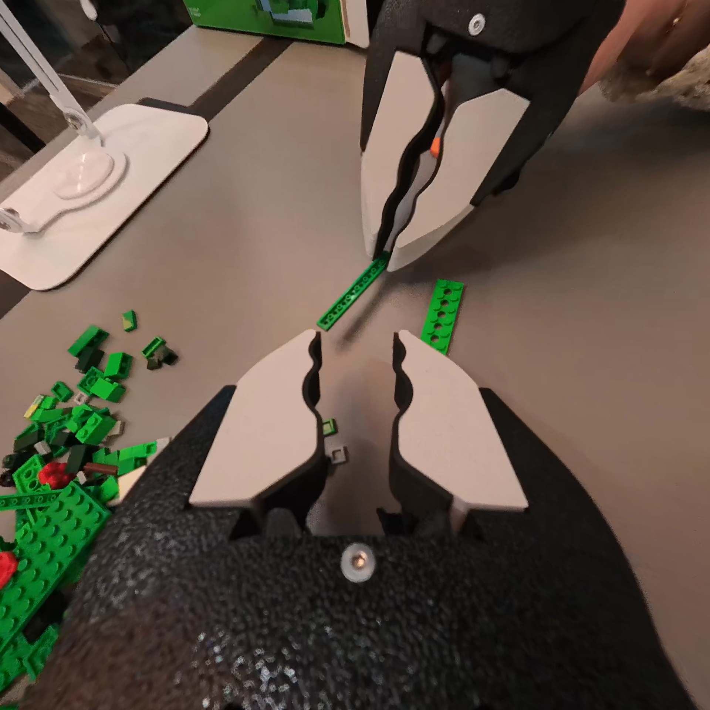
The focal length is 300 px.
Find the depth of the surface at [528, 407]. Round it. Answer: 15 centimeters
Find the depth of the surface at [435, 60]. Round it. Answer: 14 centimeters
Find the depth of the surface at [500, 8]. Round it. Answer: 11 centimeters
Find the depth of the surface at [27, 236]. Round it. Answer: 28 centimeters
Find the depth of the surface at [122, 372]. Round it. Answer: 20 centimeters
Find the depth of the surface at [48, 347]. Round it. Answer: 22 centimeters
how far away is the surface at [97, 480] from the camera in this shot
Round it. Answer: 17 centimeters
